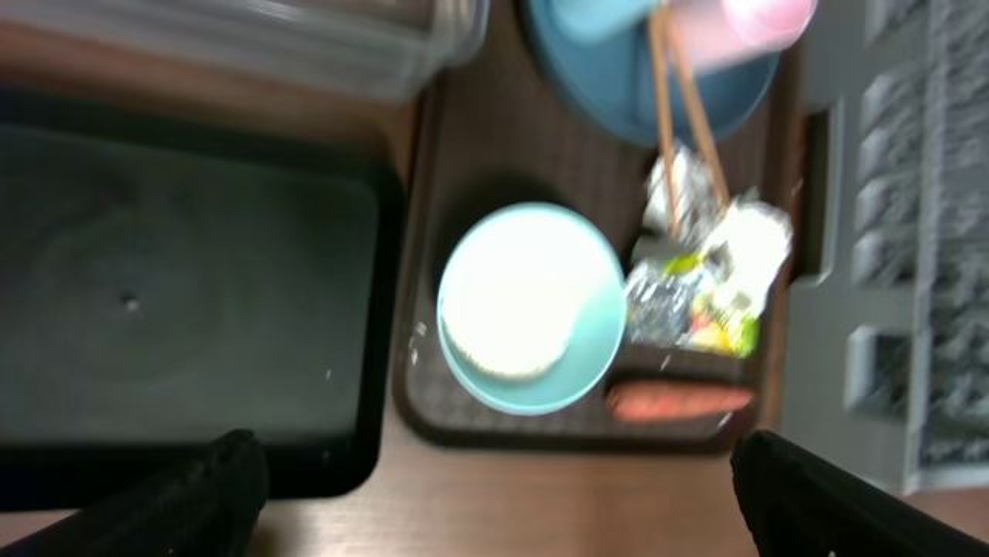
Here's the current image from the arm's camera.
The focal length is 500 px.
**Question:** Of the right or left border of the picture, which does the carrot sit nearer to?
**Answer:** right

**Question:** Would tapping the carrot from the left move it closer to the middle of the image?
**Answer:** no

